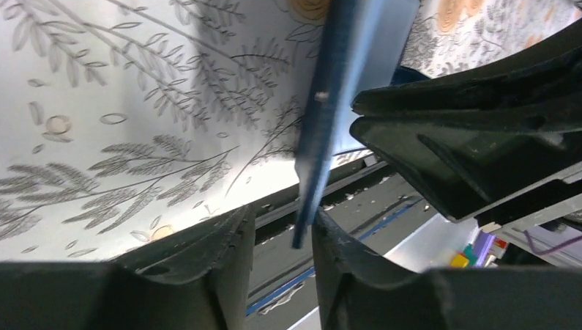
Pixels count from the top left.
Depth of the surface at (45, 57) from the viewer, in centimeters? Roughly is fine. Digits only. 9
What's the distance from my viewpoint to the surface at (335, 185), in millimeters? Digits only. 242
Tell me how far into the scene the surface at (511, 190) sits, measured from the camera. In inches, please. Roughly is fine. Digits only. 6
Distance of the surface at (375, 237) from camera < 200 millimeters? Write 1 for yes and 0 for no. 0
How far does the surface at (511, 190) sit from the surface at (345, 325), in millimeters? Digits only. 122
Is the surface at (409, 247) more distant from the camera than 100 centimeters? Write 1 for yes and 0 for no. 0
